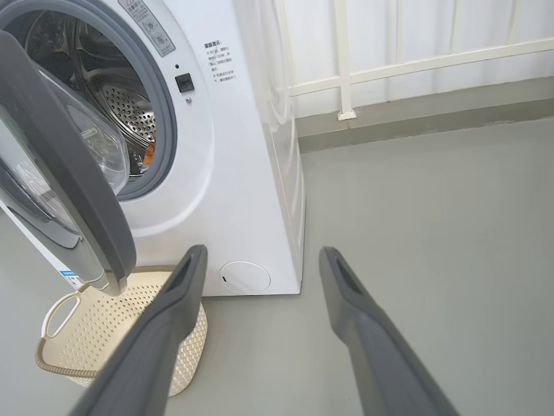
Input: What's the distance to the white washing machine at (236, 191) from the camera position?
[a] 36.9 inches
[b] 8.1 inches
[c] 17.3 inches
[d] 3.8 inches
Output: c
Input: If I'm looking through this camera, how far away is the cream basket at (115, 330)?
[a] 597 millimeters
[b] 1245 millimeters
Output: a
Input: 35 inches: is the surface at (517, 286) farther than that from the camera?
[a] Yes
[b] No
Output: b
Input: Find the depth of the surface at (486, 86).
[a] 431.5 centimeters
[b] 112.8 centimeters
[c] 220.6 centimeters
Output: b
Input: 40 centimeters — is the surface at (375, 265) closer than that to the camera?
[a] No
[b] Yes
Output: a
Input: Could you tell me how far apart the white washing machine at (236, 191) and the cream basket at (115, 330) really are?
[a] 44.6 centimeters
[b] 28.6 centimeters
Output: a
